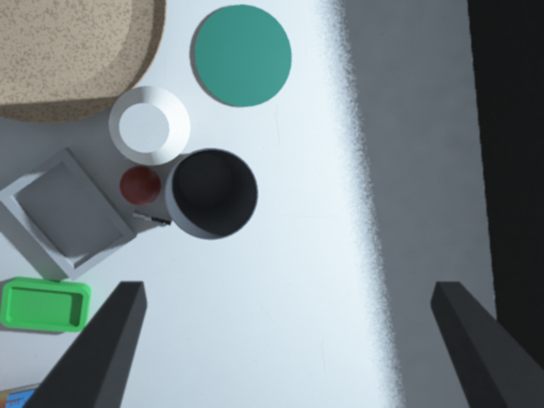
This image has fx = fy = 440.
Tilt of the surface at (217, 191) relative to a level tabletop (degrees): 0
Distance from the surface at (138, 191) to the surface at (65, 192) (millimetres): 79
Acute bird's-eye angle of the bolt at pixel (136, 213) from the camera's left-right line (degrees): 19
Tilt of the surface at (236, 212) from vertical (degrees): 6
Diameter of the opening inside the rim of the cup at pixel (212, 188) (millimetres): 77
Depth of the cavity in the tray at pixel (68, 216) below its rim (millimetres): 8
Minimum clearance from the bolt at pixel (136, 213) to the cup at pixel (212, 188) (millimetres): 26
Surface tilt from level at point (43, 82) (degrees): 0
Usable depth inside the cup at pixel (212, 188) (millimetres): 93
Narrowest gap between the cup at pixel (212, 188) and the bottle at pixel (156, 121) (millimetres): 6
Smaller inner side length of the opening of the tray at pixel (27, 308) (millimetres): 38
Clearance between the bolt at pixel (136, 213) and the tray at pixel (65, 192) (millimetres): 6
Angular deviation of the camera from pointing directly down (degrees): 16
